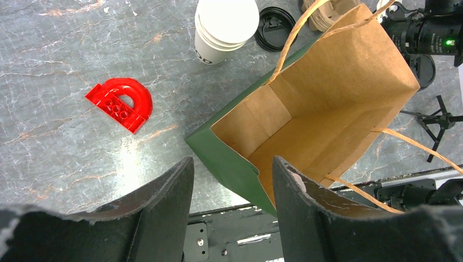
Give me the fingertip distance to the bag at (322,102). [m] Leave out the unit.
0.288
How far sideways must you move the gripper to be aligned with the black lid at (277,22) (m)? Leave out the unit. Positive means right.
+0.093
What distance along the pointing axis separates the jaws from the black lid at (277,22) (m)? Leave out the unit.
0.414
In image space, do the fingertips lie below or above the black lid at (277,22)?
below
